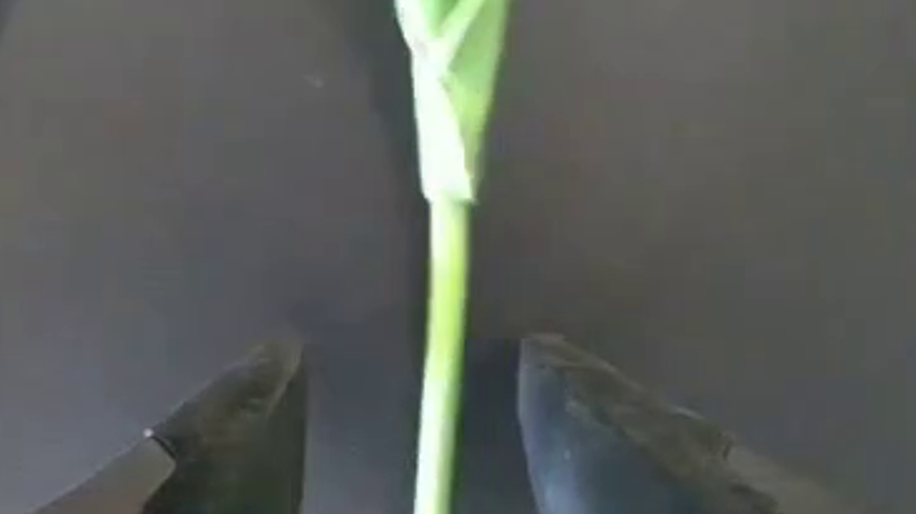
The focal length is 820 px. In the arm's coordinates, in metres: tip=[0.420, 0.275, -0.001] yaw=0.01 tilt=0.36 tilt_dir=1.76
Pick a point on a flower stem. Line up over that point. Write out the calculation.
Flower stem: pixel (432, 407)
Spot straight below the gripper: (424, 376)
Offset right in the image ≈ 0.001 m
Offset up in the image ≈ -0.004 m
Image right, in the arm's axes = (cos(yaw), sin(yaw)) = (cos(0.01), sin(0.01)) = (1.000, 0.010)
Image up, in the arm's axes = (-sin(yaw), cos(yaw)) = (-0.010, 1.000)
Move = offset right · image right + offset up · image up = 0.001 · (1.000, 0.010) + (-0.004) · (-0.010, 1.000) = (0.001, -0.004) m
Goal = tip + move = (0.420, 0.275) + (0.001, -0.004) = (0.421, 0.271) m
Distance to move = √(0.001² + (-0.004)²) = 0.004 m
Lined up already (within 0.02 m)? 0.004 < 0.02, so yes
